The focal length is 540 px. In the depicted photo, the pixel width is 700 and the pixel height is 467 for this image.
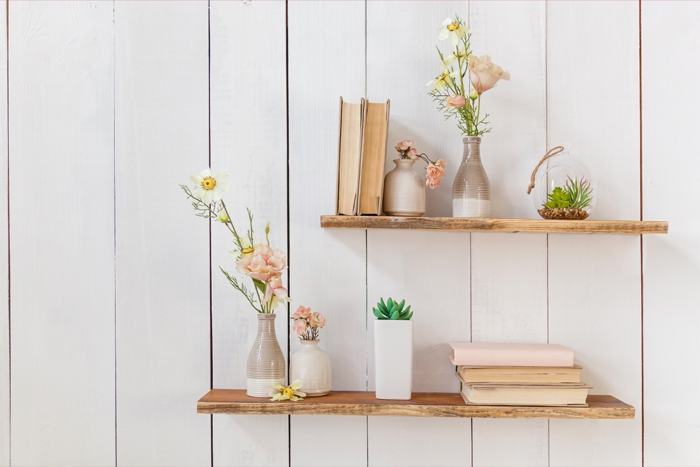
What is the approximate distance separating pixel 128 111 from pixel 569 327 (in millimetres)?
1103

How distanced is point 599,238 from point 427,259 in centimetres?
39

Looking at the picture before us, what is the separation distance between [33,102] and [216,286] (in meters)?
0.59

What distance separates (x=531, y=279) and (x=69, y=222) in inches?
41.3

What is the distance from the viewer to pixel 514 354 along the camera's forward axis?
110 cm

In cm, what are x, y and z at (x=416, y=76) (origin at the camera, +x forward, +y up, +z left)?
(121, 35, -15)

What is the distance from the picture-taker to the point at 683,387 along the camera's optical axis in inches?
46.8

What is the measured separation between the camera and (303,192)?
1210 mm

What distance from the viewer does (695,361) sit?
1.19m

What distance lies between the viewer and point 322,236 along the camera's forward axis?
1.21m

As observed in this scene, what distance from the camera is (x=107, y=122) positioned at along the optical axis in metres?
1.22

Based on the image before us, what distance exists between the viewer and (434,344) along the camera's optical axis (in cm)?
120

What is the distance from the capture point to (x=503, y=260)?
1.20 meters

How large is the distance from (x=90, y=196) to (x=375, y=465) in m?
0.88

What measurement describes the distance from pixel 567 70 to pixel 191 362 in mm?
1069

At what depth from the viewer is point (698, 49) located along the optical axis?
3.97 feet

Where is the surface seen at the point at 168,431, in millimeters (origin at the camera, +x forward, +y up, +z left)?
(1197, -441, 404)

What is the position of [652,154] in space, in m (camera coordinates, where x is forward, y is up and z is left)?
(1.21, 0.18, -0.68)
